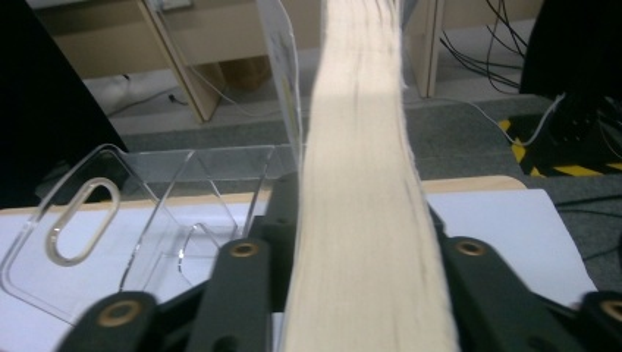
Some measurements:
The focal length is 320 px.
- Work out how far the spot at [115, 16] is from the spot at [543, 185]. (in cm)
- 183.9 cm
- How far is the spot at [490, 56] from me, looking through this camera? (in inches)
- 67.1 in
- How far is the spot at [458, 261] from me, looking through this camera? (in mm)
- 67 mm
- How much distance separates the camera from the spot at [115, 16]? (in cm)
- 137.7 cm
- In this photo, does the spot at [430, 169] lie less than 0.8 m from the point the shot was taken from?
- no
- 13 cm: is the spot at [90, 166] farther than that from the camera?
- yes
